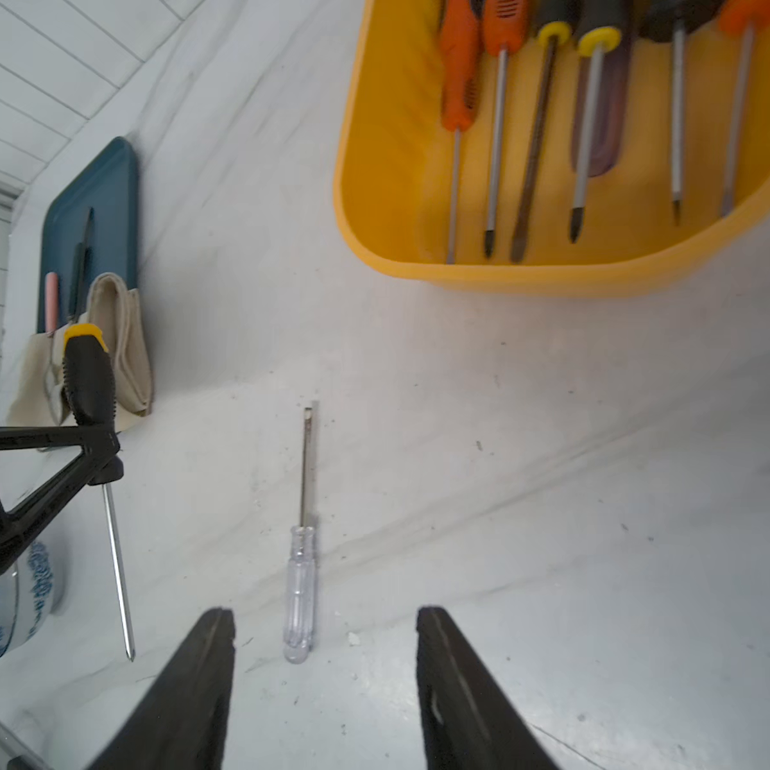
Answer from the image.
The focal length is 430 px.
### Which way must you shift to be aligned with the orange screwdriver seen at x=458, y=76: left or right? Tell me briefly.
Right!

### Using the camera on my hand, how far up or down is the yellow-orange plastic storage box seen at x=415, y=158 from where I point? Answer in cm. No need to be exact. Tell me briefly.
Move 9 cm up.

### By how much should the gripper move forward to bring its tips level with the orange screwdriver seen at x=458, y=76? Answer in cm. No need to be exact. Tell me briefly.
The orange screwdriver seen at x=458, y=76 is 21 cm ahead.

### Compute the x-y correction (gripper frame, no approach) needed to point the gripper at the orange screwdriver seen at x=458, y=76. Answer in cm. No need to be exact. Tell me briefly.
Shift 7 cm right and 12 cm up.

